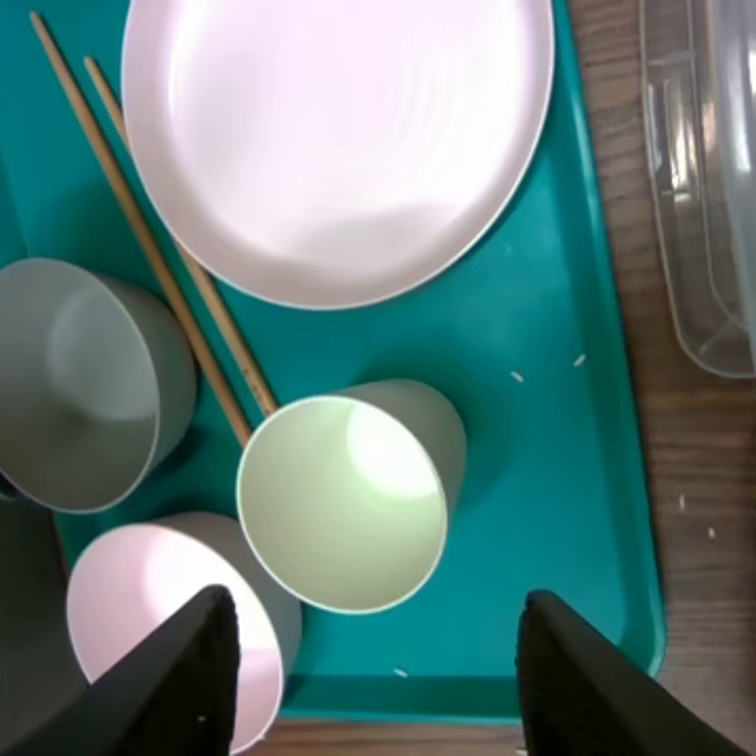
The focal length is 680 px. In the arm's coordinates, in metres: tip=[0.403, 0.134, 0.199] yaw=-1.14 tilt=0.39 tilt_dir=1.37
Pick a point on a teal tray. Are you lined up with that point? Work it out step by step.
Teal tray: at (517, 311)
Going straight down, the gripper lands at: (532, 367)
Offset right in the picture ≈ -0.007 m
Offset up in the picture ≈ 0.023 m
Picture right, in the arm's axes = (cos(yaw), sin(yaw)) = (cos(-1.14), sin(-1.14)) = (0.418, -0.909)
Picture up, in the arm's axes = (-sin(yaw), cos(yaw)) = (0.909, 0.418)
Move = offset right × picture right + offset up × picture up = -0.007 × (0.418, -0.909) + 0.023 × (0.909, 0.418) = (0.018, 0.016) m
New position = tip + move = (0.403, 0.134) + (0.018, 0.016) = (0.421, 0.150) m
Distance to move = √(0.018² + 0.016²) = 0.024 m
Lined up (within 0.02 m)? 0.024 ≥ 0.02, so no
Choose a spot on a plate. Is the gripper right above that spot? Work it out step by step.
Plate: at (334, 118)
Going straight down, the gripper lands at: (532, 367)
Offset right in the picture ≈ -0.087 m
Offset up in the picture ≈ 0.102 m
Picture right, in the arm's axes = (cos(yaw), sin(yaw)) = (cos(-1.14), sin(-1.14)) = (0.418, -0.909)
Picture up, in the arm's axes = (-sin(yaw), cos(yaw)) = (0.909, 0.418)
Move = offset right × picture right + offset up × picture up = -0.087 × (0.418, -0.909) + 0.102 × (0.909, 0.418) = (0.056, 0.122) m
New position = tip + move = (0.403, 0.134) + (0.056, 0.122) = (0.459, 0.256) m
Distance to move = √(0.056² + 0.122²) = 0.134 m
Lined up (within 0.02 m)? 0.134 ≥ 0.02, so no
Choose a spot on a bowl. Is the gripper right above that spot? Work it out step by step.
Bowl: at (78, 387)
Going straight down, the gripper lands at: (532, 367)
Offset right in the picture ≈ -0.238 m
Offset up in the picture ≈ -0.028 m
Picture right, in the arm's axes = (cos(yaw), sin(yaw)) = (cos(-1.14), sin(-1.14)) = (0.418, -0.909)
Picture up, in the arm's axes = (-sin(yaw), cos(yaw)) = (0.909, 0.418)
Move = offset right × picture right + offset up × picture up = -0.238 × (0.418, -0.909) + (-0.028) × (0.909, 0.418) = (-0.125, 0.205) m
New position = tip + move = (0.403, 0.134) + (-0.125, 0.205) = (0.278, 0.339) m
Distance to move = √((-0.125)² + 0.205²) = 0.240 m
Lined up (within 0.02 m)? 0.240 ≥ 0.02, so no
